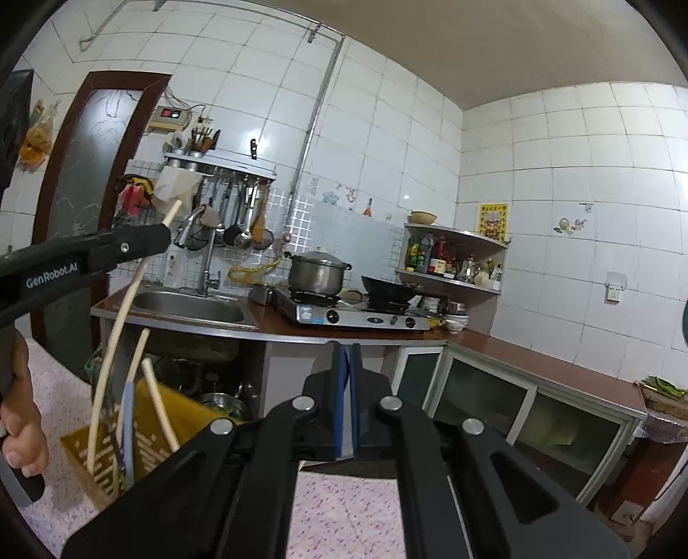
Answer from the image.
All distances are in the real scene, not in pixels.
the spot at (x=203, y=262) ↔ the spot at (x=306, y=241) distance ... 0.567 m
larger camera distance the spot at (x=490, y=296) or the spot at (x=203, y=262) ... the spot at (x=490, y=296)
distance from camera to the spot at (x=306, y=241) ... 1.442 m
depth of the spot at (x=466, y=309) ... 1.740 m
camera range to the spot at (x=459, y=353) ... 1.190 m
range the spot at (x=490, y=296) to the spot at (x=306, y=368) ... 1.361 m
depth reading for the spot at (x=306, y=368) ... 0.939 m
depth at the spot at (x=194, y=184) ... 0.998 m
